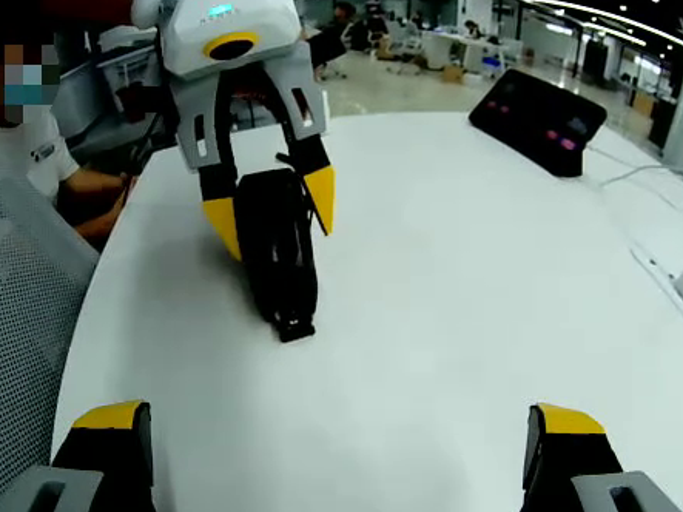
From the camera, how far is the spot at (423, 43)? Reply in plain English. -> About 3430 mm from the camera.
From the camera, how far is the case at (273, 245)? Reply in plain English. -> About 202 mm from the camera.
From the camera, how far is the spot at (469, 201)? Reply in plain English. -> About 327 mm from the camera.
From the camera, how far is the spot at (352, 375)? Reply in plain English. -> About 195 mm from the camera.
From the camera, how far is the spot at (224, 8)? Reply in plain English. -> About 124 mm from the camera.
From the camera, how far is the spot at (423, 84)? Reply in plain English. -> About 3097 mm from the camera.
